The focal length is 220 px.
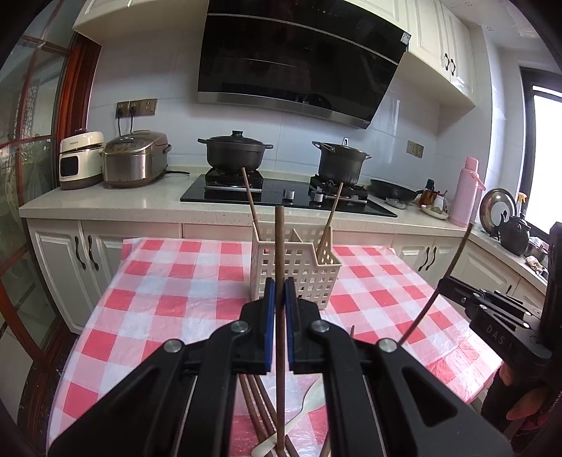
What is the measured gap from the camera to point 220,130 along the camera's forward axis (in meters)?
1.001

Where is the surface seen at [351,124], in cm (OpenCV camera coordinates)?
(39.1, -58.1, 104.0)

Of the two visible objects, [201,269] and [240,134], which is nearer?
[201,269]

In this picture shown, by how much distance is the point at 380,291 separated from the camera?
0.472m

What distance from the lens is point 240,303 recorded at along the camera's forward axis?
390mm

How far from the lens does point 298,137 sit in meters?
1.098

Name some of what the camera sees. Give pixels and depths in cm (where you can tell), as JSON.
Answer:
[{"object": "pale spoon", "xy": [299, 418]}, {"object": "brown chopstick", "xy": [280, 253], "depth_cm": 12.1}, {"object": "red-checked table", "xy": [169, 281], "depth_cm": 40.5}, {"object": "white utensil basket", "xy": [299, 271], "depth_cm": 34.3}]

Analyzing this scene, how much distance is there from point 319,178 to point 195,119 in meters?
0.694

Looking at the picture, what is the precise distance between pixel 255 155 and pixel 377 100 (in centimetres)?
73.1

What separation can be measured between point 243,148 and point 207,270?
45.5 centimetres

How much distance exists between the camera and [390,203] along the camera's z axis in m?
0.992

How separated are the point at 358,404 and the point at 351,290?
46.5 cm

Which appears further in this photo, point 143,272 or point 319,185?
point 319,185

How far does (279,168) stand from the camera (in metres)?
1.150

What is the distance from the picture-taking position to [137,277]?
0.392m

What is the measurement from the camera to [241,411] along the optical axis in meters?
0.196

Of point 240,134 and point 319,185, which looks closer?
point 240,134

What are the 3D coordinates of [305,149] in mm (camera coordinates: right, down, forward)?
(137, -449, 1136)
